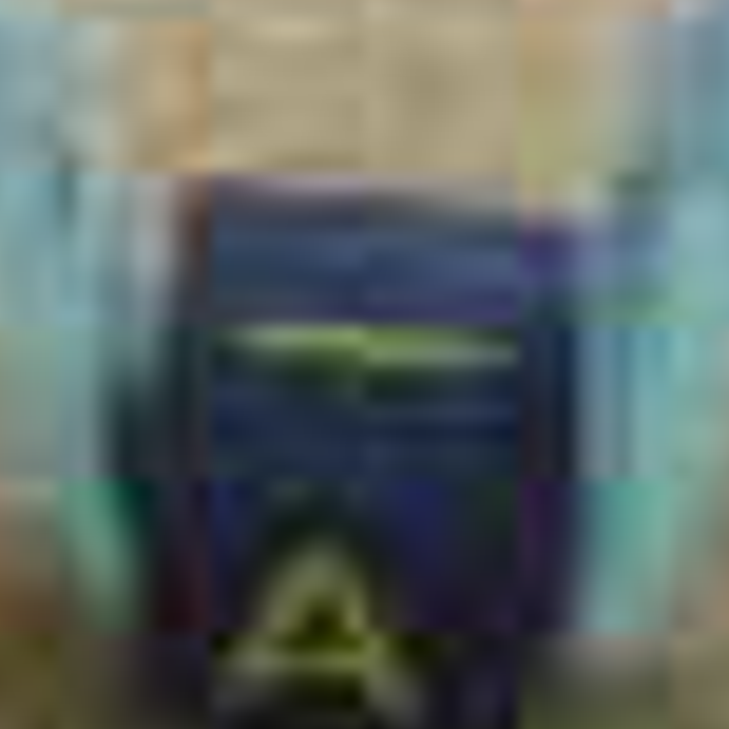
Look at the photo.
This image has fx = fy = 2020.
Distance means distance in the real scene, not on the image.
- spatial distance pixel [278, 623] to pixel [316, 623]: 0.003 m
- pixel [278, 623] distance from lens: 0.170 m
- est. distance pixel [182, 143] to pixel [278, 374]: 0.073 m
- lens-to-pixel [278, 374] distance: 0.163 m
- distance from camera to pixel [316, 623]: 0.169 m
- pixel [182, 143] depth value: 0.231 m
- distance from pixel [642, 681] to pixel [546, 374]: 0.039 m
